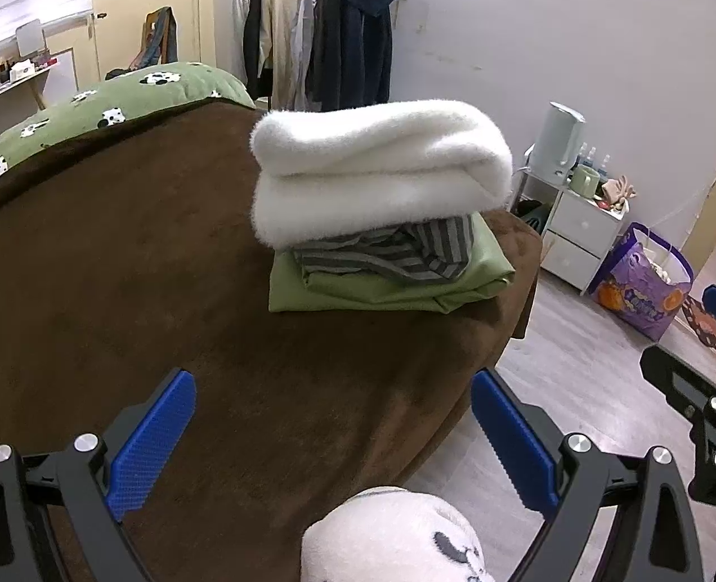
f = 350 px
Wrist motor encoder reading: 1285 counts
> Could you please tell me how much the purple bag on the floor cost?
I'm sorry, but the photo can't show what the purple bag cost.
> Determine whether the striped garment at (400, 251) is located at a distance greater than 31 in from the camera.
No.
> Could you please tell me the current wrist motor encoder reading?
The wrist motor encoder reads 1285 counts.
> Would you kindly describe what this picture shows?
A gripper with blue pads reaches over a dark brown covered surface holding a stack of folded fabrics, with hanging clothes, a small white drawer unit and a purple bag in the room behind.
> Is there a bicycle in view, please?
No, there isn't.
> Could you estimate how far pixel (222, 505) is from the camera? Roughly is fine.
9 in.
